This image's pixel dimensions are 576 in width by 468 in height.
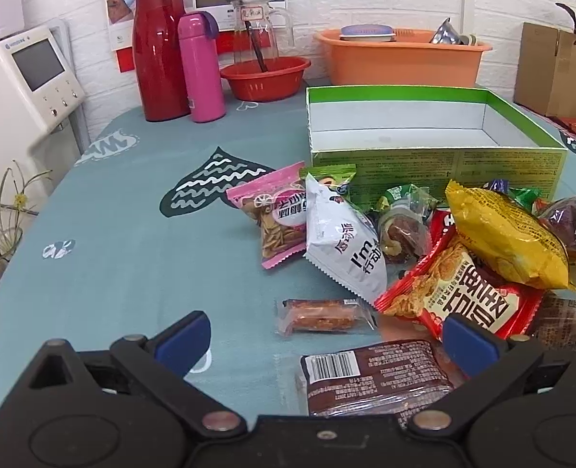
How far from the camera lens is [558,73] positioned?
642mm

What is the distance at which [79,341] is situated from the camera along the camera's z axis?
247 millimetres

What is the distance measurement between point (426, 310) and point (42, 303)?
33.5cm

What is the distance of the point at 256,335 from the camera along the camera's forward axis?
242 millimetres

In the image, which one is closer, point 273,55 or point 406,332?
point 406,332

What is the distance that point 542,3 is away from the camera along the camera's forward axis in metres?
0.648

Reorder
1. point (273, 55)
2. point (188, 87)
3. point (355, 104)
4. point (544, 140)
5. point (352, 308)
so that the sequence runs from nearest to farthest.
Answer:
point (352, 308) → point (544, 140) → point (355, 104) → point (188, 87) → point (273, 55)

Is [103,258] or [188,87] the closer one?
[103,258]

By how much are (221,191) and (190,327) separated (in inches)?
11.66

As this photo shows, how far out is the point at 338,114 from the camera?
1.568 ft

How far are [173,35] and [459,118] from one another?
51.8 centimetres

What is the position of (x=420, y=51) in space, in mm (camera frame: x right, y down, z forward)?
(211, -303, 503)

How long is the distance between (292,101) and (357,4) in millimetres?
304

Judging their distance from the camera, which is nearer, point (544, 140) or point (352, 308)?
point (352, 308)

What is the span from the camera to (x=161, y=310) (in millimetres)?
267

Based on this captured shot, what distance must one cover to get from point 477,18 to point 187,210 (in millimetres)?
843

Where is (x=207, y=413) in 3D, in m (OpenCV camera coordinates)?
(-0.017, 0.035, 0.063)

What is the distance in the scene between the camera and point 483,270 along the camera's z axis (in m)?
0.219

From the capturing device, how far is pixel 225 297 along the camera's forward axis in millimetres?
272

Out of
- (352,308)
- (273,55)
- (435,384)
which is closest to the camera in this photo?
(435,384)

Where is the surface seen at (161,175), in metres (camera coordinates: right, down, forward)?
(-0.169, -0.076, 0.451)

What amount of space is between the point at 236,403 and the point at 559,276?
0.206m

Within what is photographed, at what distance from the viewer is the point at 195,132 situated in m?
0.562
